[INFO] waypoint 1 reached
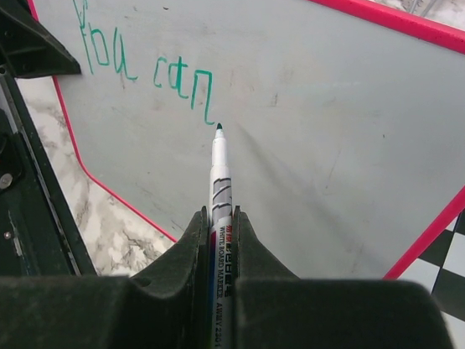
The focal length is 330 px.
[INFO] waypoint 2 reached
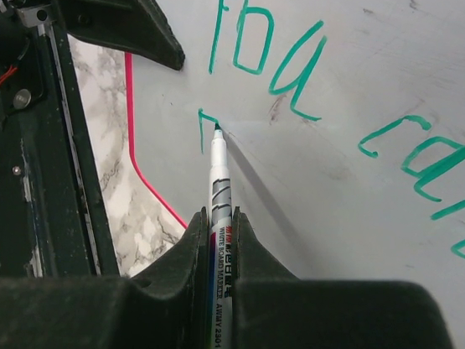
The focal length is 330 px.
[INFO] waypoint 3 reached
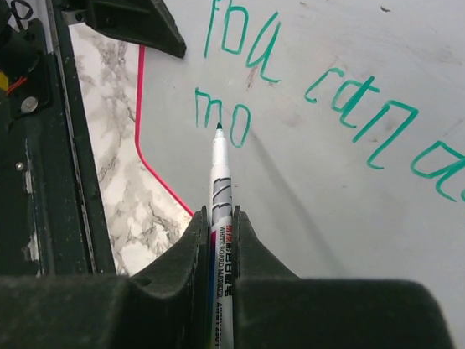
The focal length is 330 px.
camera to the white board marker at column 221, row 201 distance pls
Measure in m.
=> 0.137
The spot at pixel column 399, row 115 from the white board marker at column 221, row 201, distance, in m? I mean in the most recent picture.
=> 0.097
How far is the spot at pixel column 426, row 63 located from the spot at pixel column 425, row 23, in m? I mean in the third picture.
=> 0.017
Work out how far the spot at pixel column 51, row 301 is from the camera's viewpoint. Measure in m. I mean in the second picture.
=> 0.033
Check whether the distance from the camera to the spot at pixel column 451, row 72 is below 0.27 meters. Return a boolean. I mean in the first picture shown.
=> True
